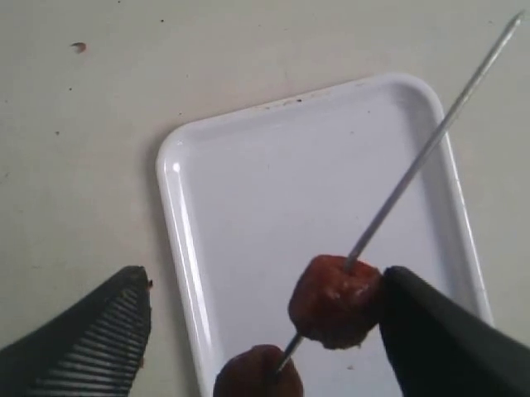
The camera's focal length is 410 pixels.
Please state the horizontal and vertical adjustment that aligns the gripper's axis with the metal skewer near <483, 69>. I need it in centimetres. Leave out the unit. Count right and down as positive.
+13.9, -5.0
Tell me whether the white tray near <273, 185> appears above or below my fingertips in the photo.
above
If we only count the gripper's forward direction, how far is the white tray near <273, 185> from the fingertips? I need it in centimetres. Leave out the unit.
16.1
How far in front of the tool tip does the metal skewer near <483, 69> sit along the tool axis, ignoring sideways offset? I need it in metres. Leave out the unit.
0.166
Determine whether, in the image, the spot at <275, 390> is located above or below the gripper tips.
below
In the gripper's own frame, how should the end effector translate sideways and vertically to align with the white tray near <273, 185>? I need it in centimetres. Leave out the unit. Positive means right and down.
+0.7, +2.6
